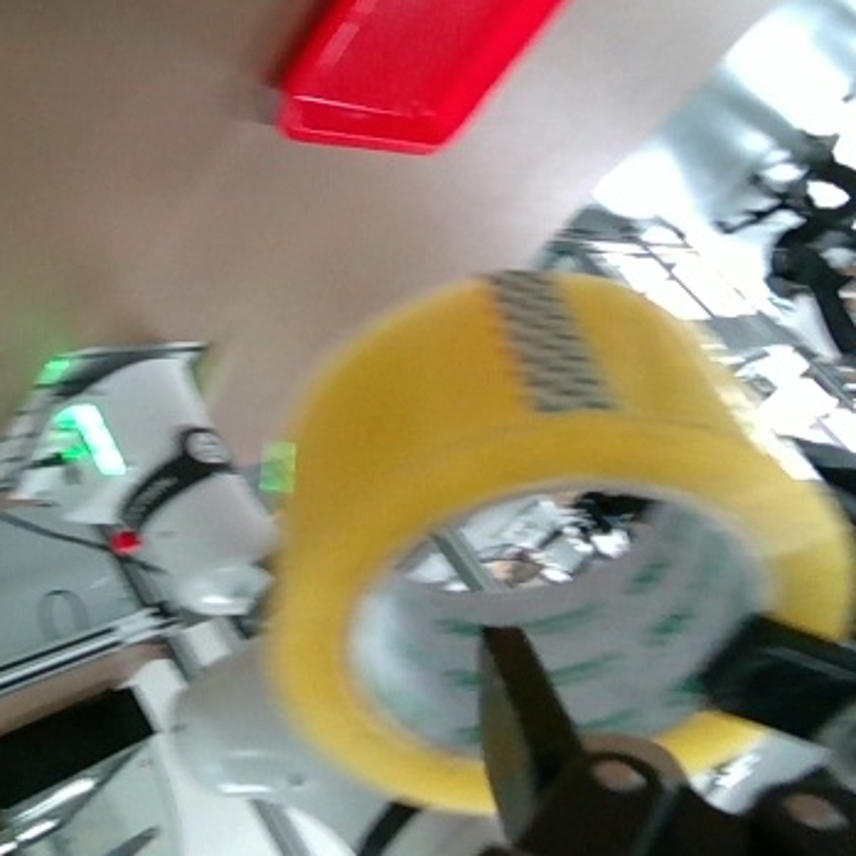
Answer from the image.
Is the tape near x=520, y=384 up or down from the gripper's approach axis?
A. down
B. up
B. up
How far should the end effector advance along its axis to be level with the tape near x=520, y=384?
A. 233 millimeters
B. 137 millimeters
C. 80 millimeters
C. 80 millimeters
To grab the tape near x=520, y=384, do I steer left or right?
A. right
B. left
A. right
